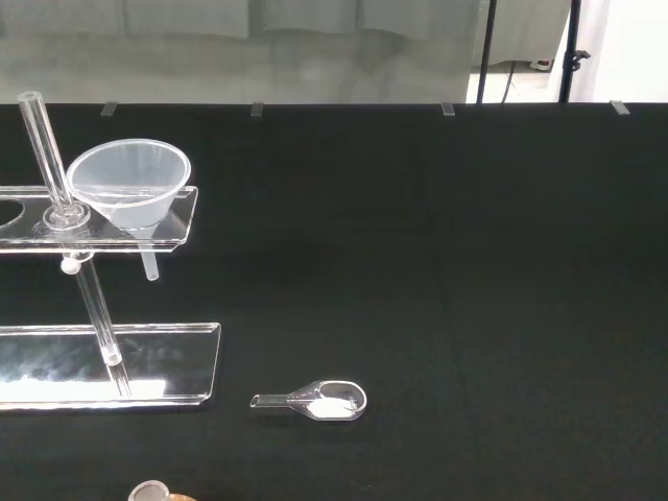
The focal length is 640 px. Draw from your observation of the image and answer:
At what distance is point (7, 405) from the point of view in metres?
0.593

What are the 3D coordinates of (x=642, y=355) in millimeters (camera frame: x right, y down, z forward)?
(311, 106, 655)

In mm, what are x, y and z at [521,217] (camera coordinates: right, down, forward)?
(239, -44, 830)

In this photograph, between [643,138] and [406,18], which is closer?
[643,138]

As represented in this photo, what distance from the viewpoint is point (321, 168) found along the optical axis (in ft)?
2.995

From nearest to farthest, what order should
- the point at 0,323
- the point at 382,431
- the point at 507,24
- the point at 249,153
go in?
the point at 382,431 < the point at 0,323 < the point at 249,153 < the point at 507,24

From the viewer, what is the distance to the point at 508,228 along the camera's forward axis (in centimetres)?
81.2

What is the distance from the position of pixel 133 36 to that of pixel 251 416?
0.931 meters

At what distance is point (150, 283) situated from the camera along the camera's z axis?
72.3 cm

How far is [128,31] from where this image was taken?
1.245m

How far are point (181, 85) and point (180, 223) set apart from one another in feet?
2.971

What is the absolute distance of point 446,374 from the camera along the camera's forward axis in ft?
2.066

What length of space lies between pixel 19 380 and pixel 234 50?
2.814 feet

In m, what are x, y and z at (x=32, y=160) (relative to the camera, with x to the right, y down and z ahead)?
(-0.430, -0.130, 0.911)

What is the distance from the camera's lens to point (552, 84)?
1453 mm

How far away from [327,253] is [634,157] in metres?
0.504

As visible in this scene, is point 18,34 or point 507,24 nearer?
point 18,34

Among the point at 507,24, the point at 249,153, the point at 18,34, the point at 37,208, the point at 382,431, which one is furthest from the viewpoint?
the point at 507,24

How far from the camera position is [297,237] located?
31.10 inches

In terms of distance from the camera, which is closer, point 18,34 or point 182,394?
point 182,394

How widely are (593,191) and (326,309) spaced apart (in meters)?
0.432

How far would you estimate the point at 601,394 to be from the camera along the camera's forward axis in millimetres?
617

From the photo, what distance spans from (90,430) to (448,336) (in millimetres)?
357
